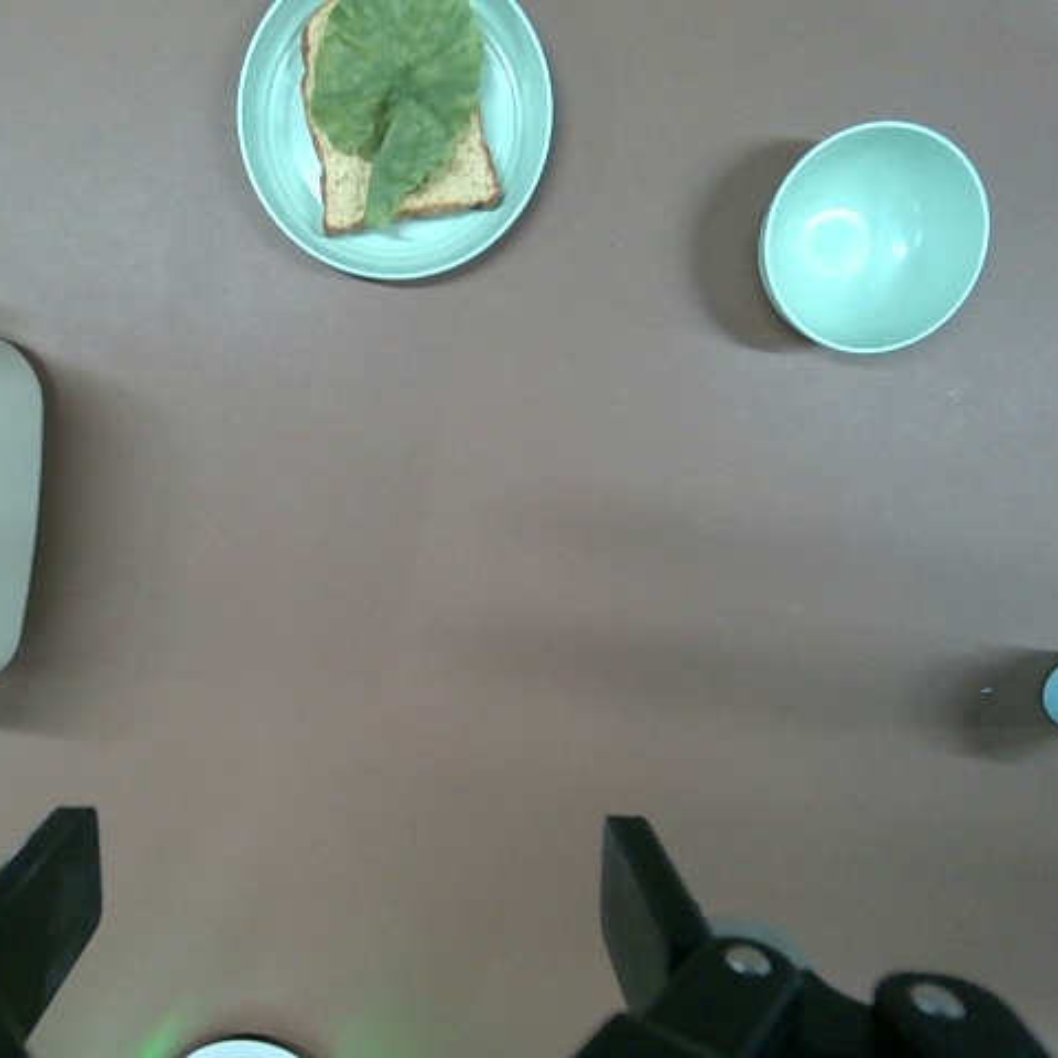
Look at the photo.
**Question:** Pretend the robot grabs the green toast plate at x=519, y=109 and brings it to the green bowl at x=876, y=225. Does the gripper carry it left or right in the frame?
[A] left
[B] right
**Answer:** [B] right

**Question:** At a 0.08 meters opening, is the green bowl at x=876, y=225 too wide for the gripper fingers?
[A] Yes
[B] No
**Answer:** [A] Yes

